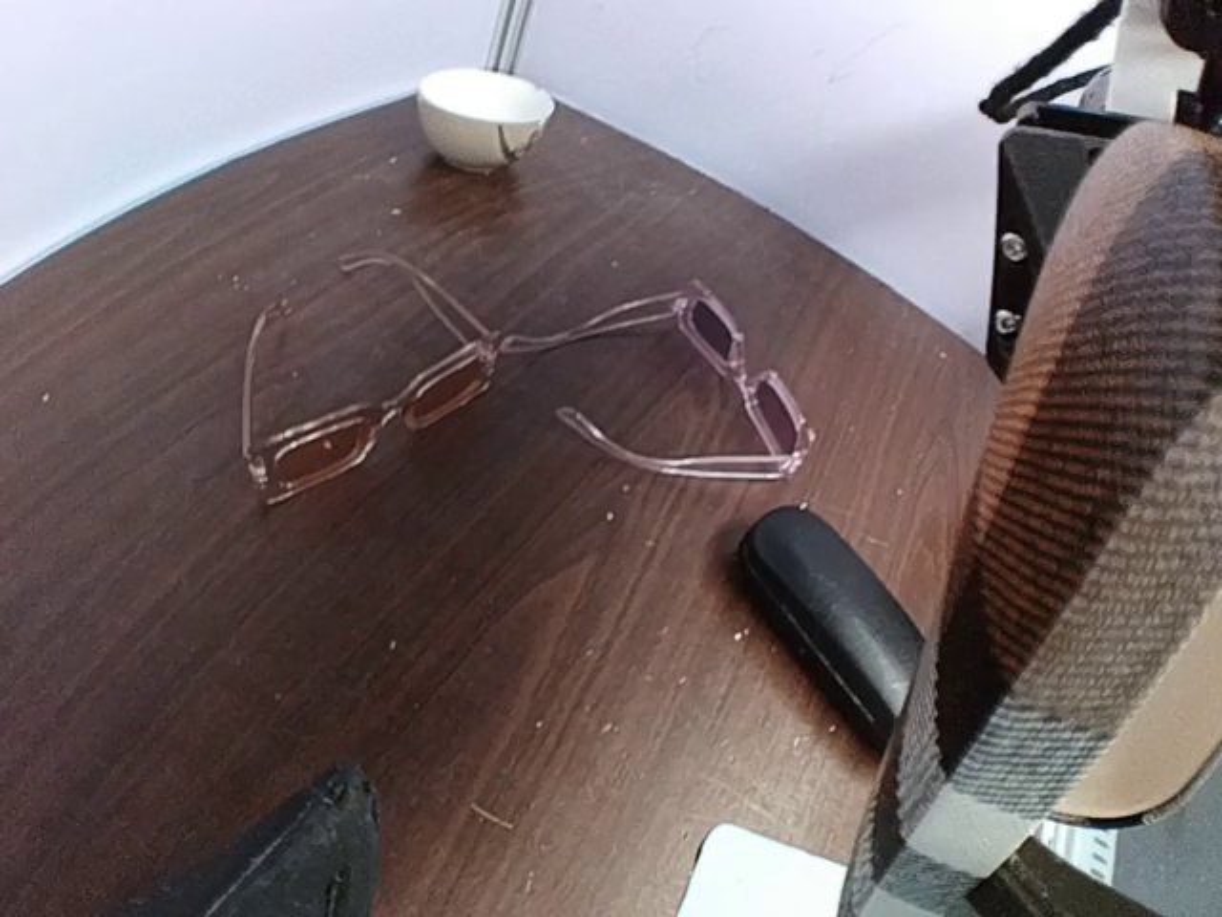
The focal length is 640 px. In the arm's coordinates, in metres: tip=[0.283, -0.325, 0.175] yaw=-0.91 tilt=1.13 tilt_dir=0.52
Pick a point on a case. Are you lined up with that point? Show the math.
Case: at (1089, 516)
Going straight down, the gripper lands at: (514, 872)
Offset right in the image ≈ 0.017 m
Offset up in the image ≈ 0.007 m
Image right, in the arm's axes = (cos(yaw), sin(yaw)) = (cos(-0.91), sin(-0.91)) = (0.614, -0.790)
Image up, in the arm's axes = (-sin(yaw), cos(yaw)) = (0.790, 0.614)
Move = offset right × image right + offset up × image up = 0.017 × (0.614, -0.790) + 0.007 × (0.790, 0.614) = (0.016, -0.009) m
Goal = tip + move = (0.283, -0.325) + (0.016, -0.009) = (0.299, -0.334) m
Distance to move = √(0.016² + (-0.009)²) = 0.018 m
Lined up (within 0.02 m)? 0.018 < 0.02, so yes
